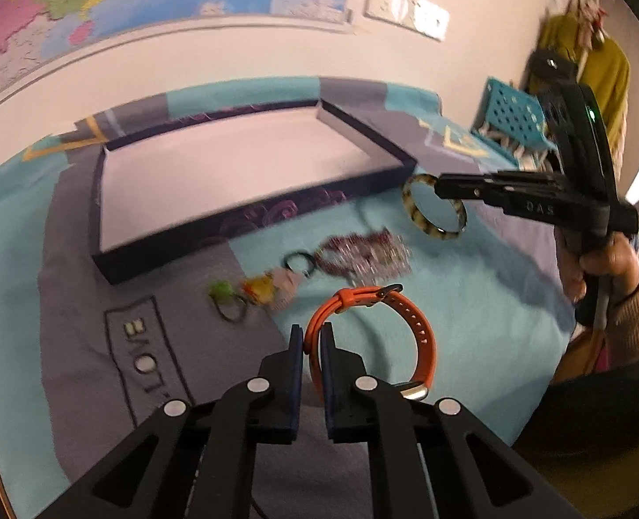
Q1. What depth would a depth sensor at the camera report for point (98, 384)? Use a full sentence.
A1. The camera is separated from point (98, 384) by 10.4 cm.

Q2. Determine whether point (174, 199) or the shallow dark box near (104, 261) is closer to the camera. Use a full sentence.
A2. Of point (174, 199) and the shallow dark box near (104, 261), the one in front from the camera's view is the shallow dark box near (104, 261).

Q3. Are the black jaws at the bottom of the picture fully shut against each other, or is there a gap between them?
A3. There is a gap between the jaws, so they are at least partly open.

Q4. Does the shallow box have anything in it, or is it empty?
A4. The shallow box looks empty.

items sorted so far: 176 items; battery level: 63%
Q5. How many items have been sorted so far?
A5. So far, 176 items have been sorted.

Q6. Which is further off, point (447, 140) or point (102, 175)? Use a full sentence.
A6. Of the two, point (447, 140) and point (102, 175), the farther is point (447, 140).

Q7. closer one? the teal perforated crate near (514, 111) / the orange watch near (408, 316)
Use a full sentence.
A7. Comparing how far the teal perforated crate near (514, 111) and the orange watch near (408, 316) are from the camera, the nearer is the orange watch.

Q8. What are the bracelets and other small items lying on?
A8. They are lying on a teal and grey cloth.

